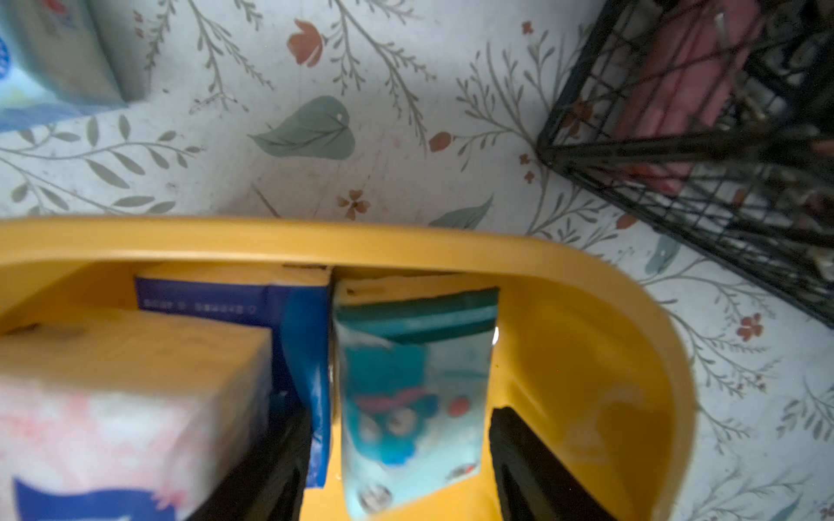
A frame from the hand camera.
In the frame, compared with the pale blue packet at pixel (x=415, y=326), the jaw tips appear lower.
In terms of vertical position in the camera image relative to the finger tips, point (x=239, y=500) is further down.
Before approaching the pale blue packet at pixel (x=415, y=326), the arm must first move 0.3 centimetres right and 3.5 centimetres up.
